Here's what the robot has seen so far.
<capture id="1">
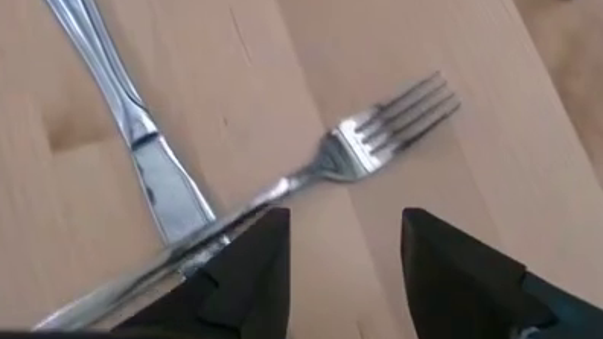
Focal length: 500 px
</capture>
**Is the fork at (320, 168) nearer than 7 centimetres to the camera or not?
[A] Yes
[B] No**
[B] No

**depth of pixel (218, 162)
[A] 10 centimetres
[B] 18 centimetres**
[B] 18 centimetres

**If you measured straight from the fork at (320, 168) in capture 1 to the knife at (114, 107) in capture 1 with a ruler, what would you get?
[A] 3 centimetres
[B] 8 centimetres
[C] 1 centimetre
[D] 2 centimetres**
[B] 8 centimetres

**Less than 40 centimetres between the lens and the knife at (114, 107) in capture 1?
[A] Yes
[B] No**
[A] Yes

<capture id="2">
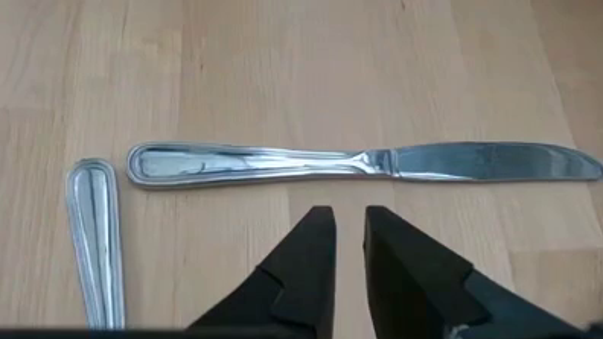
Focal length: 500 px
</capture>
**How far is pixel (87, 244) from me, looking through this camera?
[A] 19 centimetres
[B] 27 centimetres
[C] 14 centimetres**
[A] 19 centimetres

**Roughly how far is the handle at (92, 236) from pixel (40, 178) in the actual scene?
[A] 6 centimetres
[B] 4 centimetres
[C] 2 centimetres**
[B] 4 centimetres

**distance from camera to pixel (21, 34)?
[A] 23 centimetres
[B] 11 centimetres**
[A] 23 centimetres

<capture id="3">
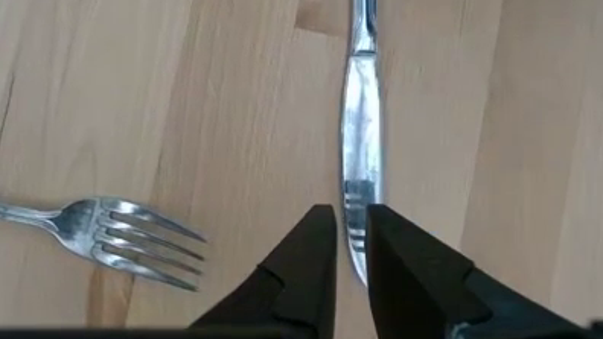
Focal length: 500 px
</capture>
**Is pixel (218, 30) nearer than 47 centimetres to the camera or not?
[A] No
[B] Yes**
[B] Yes

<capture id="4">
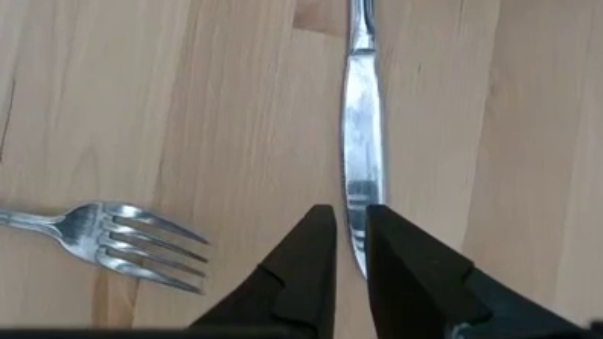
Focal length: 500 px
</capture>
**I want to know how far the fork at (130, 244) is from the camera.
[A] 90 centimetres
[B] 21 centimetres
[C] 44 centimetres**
[B] 21 centimetres

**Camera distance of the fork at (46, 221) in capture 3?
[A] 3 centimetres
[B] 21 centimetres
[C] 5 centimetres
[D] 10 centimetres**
[B] 21 centimetres

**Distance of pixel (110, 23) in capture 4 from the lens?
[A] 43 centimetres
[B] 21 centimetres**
[B] 21 centimetres

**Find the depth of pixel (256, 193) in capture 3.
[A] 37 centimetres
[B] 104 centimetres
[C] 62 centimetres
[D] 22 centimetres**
[D] 22 centimetres

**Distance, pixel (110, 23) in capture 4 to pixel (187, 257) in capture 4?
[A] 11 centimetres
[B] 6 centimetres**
[A] 11 centimetres

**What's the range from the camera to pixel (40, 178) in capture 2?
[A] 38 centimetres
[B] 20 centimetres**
[B] 20 centimetres

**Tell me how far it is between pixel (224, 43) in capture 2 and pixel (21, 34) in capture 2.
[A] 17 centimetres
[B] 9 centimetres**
[B] 9 centimetres

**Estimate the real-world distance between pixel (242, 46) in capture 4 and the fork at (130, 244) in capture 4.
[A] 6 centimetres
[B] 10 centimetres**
[B] 10 centimetres

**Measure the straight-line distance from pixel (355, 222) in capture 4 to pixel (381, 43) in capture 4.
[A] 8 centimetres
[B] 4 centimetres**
[A] 8 centimetres

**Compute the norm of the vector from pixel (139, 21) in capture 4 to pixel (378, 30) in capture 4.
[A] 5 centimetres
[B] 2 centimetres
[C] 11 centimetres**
[C] 11 centimetres

